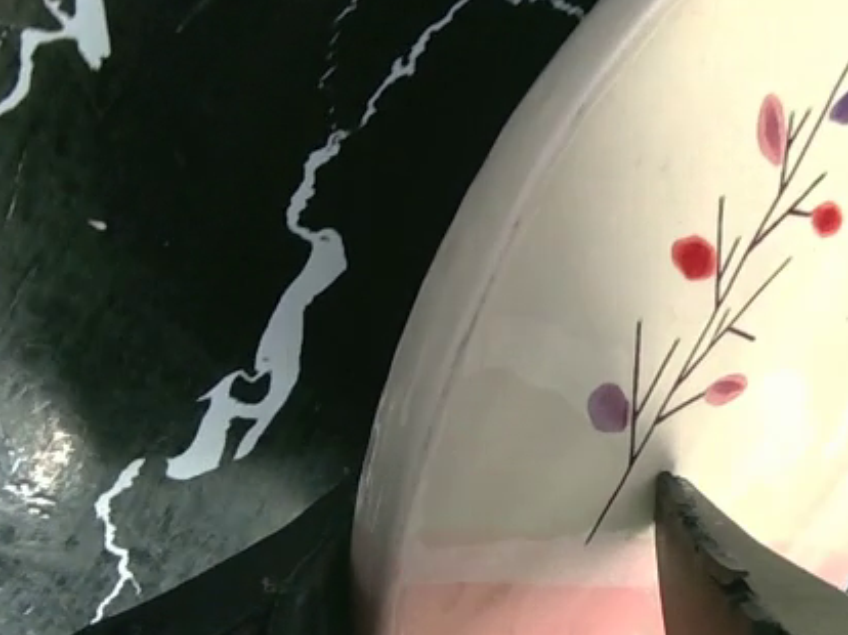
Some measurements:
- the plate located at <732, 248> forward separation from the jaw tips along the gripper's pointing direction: 20mm
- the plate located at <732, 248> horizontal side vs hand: right
